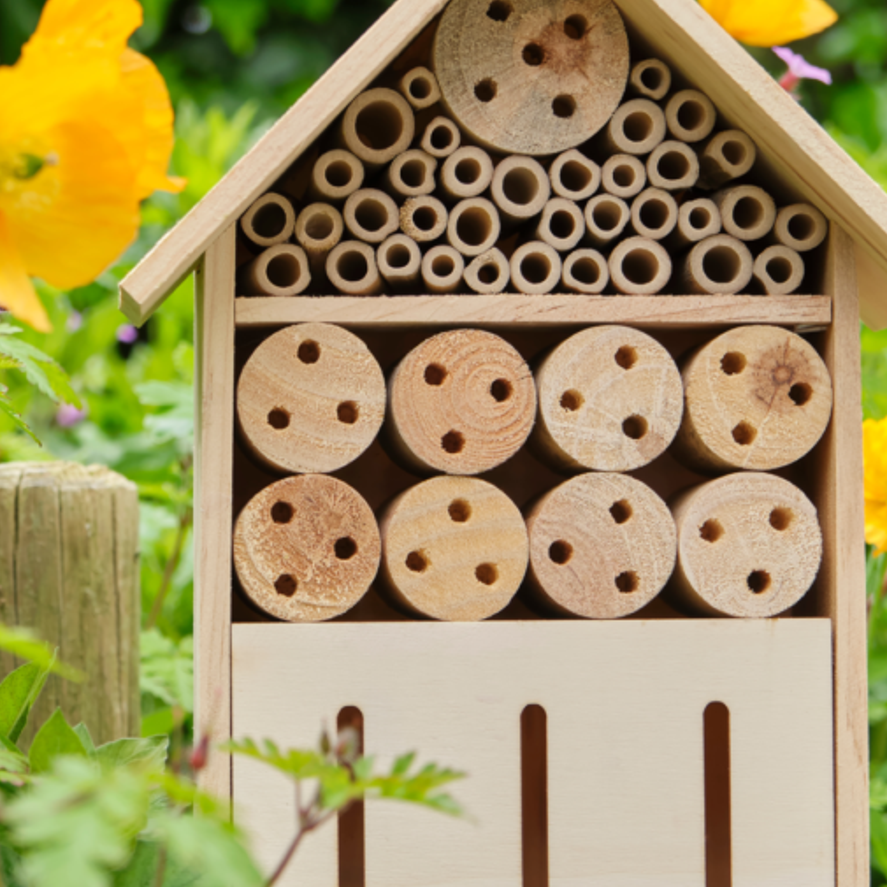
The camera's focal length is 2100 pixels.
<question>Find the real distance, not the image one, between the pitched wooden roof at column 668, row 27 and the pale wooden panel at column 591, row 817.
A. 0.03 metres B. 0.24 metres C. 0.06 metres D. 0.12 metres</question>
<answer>B. 0.24 metres</answer>
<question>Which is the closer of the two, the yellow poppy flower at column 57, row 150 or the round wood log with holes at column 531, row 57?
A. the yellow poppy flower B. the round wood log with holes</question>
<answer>A. the yellow poppy flower</answer>
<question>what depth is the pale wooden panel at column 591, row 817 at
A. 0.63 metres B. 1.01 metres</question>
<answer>A. 0.63 metres</answer>
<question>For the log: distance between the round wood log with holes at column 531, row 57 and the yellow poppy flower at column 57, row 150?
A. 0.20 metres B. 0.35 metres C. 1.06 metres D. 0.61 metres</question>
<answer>A. 0.20 metres</answer>
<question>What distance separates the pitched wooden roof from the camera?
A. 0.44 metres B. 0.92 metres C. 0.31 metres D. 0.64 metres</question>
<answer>D. 0.64 metres</answer>
